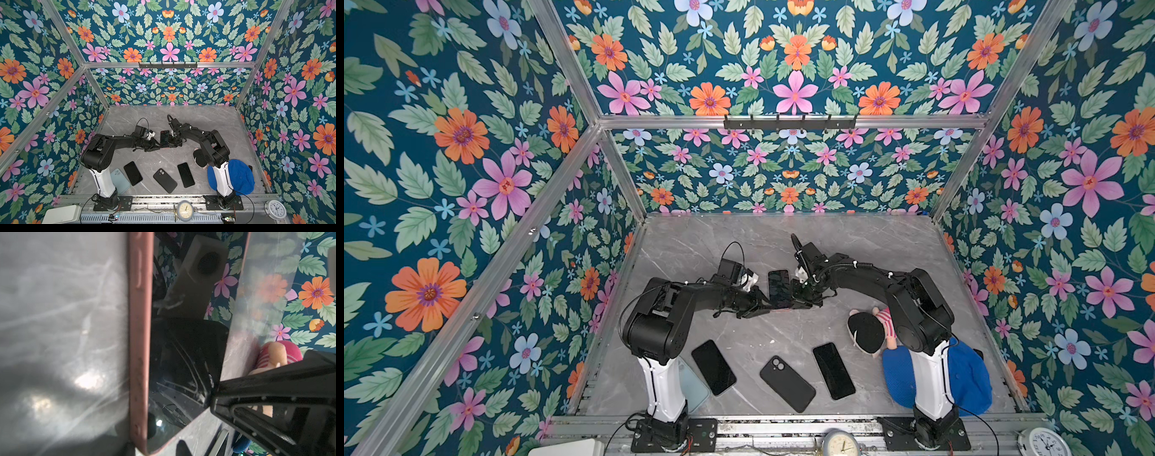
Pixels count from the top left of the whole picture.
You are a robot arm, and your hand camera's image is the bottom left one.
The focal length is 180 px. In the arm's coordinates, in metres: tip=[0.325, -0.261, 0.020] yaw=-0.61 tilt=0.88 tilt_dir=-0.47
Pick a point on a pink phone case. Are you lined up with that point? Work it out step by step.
Pink phone case: at (140, 322)
Going straight down, the gripper lands at: (155, 453)
Offset right in the image: about -0.006 m
Offset up in the image: about 0.064 m
Image right, in the arm's axes = (cos(yaw), sin(yaw)) = (cos(-0.61), sin(-0.61)) = (0.820, -0.573)
Image up, in the arm's axes = (-sin(yaw), cos(yaw)) = (0.573, 0.820)
Move = offset right * image right + offset up * image up = -0.006 * (0.820, -0.573) + 0.064 * (0.573, 0.820) = (0.032, 0.056) m
New position = tip + move = (0.325, -0.261) + (0.032, 0.056) = (0.357, -0.205) m
Distance to move = sqrt(0.032^2 + 0.056^2) = 0.064 m
Lined up (within 0.02 m)? 0.064 >= 0.02, so no
